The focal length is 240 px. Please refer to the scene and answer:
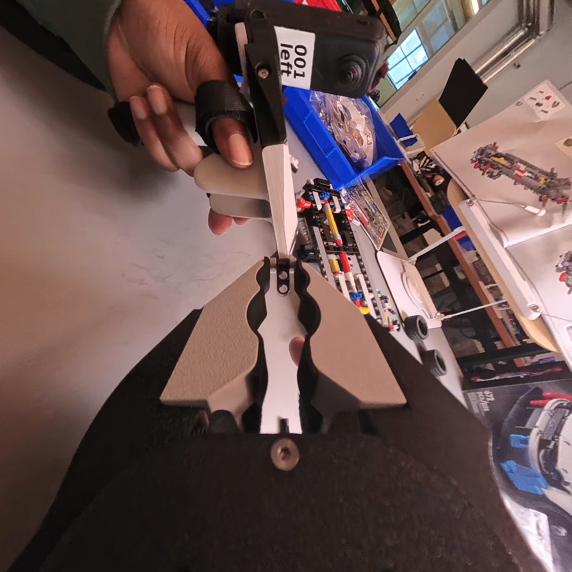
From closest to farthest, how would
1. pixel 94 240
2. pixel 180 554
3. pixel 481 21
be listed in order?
pixel 180 554 < pixel 94 240 < pixel 481 21

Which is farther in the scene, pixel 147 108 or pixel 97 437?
pixel 147 108

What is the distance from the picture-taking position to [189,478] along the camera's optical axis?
0.151 ft

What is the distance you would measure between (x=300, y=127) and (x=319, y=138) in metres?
0.052

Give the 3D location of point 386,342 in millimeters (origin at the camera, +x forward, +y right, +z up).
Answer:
(81, 34, -19)

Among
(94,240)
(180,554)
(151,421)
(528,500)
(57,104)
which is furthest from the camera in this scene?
(528,500)

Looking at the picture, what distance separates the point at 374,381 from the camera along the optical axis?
68mm

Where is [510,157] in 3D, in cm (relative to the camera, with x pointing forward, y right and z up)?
(40.5, 37.9, 21.6)

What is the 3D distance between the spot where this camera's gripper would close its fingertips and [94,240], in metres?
0.123

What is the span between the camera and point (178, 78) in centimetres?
14.7

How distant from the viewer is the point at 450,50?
12.155 feet

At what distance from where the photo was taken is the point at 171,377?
0.069 m

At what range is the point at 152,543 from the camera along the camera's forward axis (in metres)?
0.039

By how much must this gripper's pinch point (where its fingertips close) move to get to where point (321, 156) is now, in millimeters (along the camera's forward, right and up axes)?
(299, 67, 229)

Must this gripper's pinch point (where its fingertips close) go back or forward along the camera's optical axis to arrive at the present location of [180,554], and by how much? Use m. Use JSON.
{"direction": "back", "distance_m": 0.115}

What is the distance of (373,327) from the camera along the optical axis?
0.087 meters

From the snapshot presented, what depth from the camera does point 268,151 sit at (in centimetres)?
13.4

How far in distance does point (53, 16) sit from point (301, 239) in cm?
25.6

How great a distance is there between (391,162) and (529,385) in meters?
0.479

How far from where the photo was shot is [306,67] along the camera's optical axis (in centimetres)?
18.5

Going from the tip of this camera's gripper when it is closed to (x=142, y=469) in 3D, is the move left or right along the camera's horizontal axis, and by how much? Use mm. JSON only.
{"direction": "left", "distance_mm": 28}

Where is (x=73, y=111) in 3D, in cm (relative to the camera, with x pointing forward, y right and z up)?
(18.1, -16.0, 13.1)

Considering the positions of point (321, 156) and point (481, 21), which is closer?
point (321, 156)

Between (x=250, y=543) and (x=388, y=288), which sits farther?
(x=388, y=288)

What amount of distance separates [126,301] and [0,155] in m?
0.108

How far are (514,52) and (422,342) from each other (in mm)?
5553

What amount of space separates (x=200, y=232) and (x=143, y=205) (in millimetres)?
46
